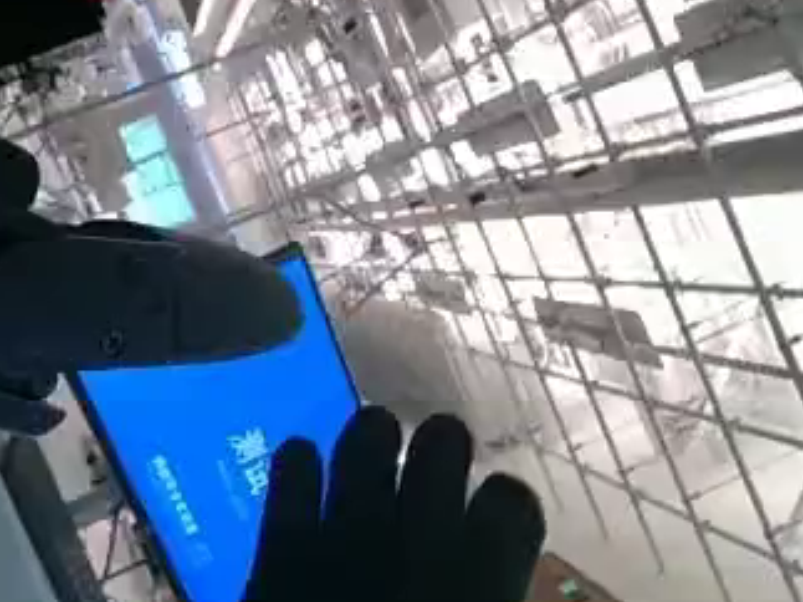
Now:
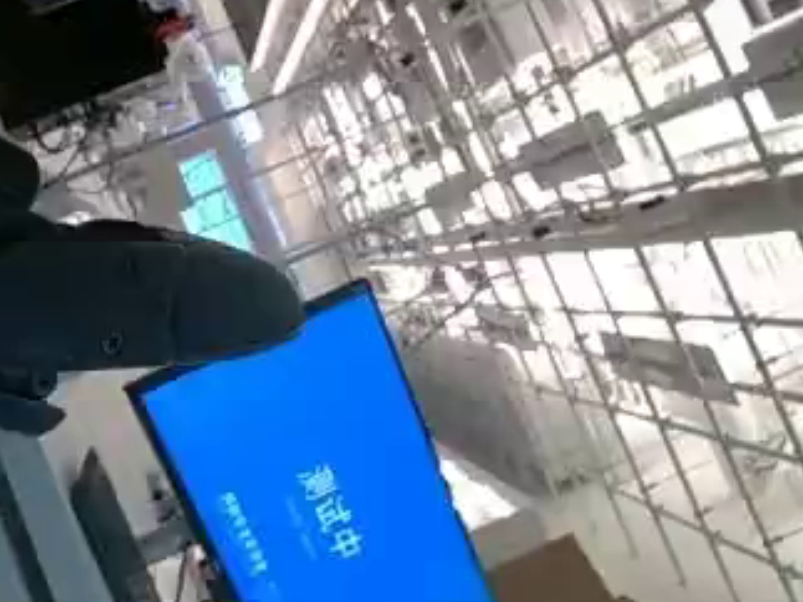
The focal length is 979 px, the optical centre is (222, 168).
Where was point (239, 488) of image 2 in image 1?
[170, 452]
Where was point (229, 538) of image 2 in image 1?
[160, 501]
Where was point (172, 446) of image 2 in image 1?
[103, 411]
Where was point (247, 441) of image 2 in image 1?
[179, 406]
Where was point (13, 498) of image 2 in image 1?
out of view
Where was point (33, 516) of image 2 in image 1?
out of view
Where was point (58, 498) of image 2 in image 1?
out of view
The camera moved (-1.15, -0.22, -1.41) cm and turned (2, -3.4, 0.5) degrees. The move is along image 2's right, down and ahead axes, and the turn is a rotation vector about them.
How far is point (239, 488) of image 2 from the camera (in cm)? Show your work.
In image 1: (170, 452)
Lens distortion: small
Without the rotation = (170, 452) rotated by (-2, 3.4, -0.5) degrees = (231, 489)
Shift in x = 231 - 239 = -8 px, too small to triangulate
Depth ≈ 122.9 cm
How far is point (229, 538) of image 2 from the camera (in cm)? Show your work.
In image 1: (160, 501)
Lens distortion: small
Without the rotation = (160, 501) rotated by (-2, 3.4, -0.5) degrees = (221, 539)
Shift in x = 221 - 229 = -8 px, too small to triangulate
Depth ≈ 122.6 cm
